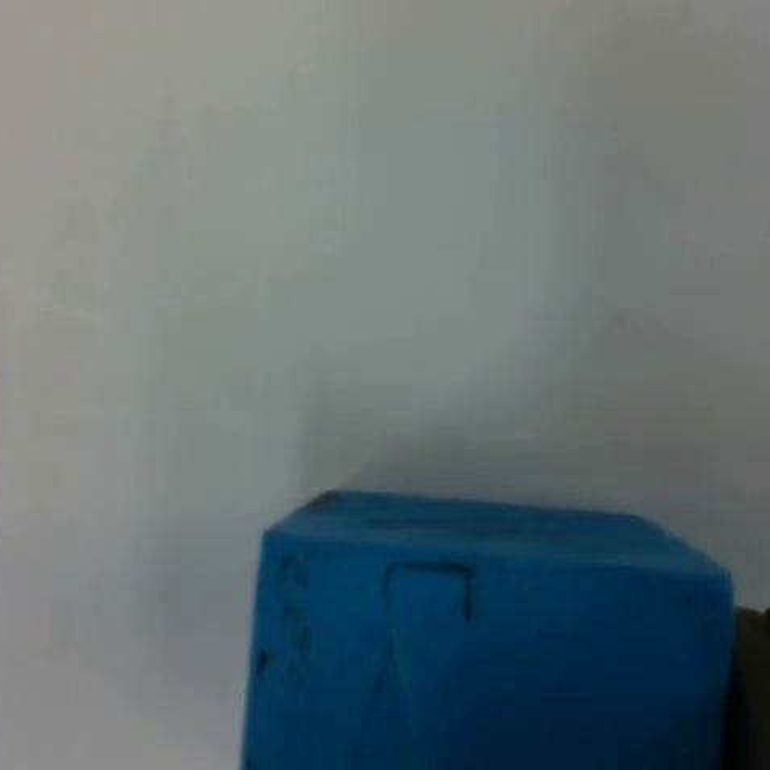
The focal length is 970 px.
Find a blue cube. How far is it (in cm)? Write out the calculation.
Location: (438, 634)
Opposite edges: (254, 631), (732, 631)
Apparent size = 732 - 254 = 478 px
Actual size: about 4.8 cm
Distance from the camera = focal length * actual size / apparent size = 970 * 4.8 / 478 = 9.7 cm
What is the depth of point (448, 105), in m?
0.153
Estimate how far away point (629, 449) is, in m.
0.150
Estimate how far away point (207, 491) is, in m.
0.157
